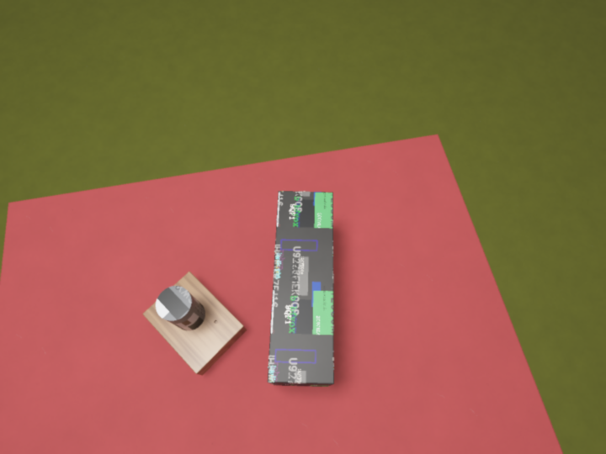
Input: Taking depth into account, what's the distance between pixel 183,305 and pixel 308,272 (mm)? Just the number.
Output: 129
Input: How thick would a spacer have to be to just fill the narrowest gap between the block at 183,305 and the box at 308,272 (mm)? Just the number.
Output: 36
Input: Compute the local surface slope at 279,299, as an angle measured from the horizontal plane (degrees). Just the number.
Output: 0
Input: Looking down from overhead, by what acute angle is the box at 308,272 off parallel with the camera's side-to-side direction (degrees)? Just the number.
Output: 89
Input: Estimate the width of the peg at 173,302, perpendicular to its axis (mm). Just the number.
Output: 35
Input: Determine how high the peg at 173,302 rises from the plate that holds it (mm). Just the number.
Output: 64
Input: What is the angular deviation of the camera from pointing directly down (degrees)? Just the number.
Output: 23
